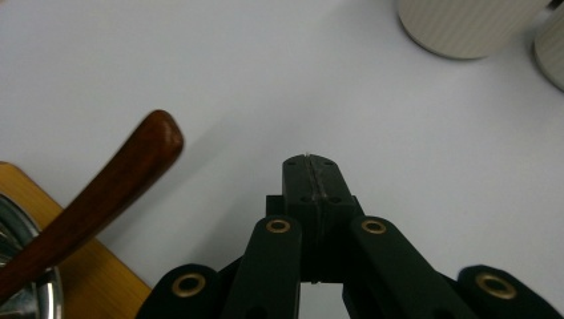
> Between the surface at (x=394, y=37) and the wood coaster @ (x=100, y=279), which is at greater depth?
The surface at (x=394, y=37), it's more distant.
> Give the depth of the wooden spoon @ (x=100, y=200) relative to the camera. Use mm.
Its depth is about 79 mm.
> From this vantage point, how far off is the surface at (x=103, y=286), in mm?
139 mm or so.
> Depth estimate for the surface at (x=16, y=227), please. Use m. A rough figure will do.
Maybe 0.10 m.
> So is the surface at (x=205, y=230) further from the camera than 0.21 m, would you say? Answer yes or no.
no
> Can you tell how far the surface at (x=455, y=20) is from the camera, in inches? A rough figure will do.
It's roughly 7 in from the lens.
